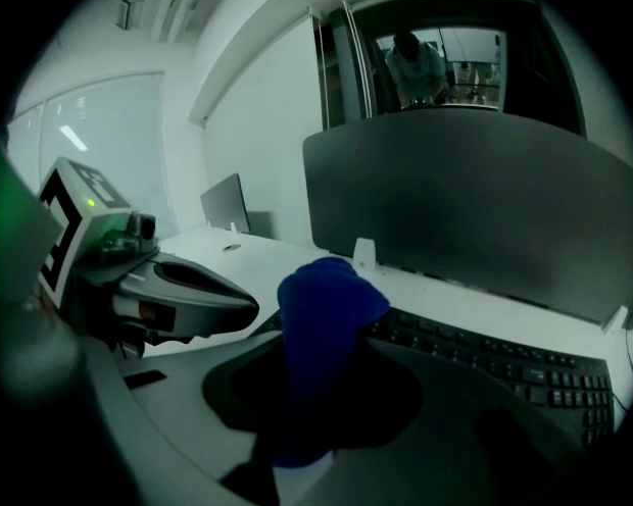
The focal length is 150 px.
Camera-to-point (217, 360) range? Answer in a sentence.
Point (217, 360) sits about 50 millimeters away.
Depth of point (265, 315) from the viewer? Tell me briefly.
Roughly 209 millimeters.
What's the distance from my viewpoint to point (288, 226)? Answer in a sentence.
It's 700 millimeters away.
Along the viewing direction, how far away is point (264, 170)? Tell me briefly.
Somewhere near 672 millimeters.
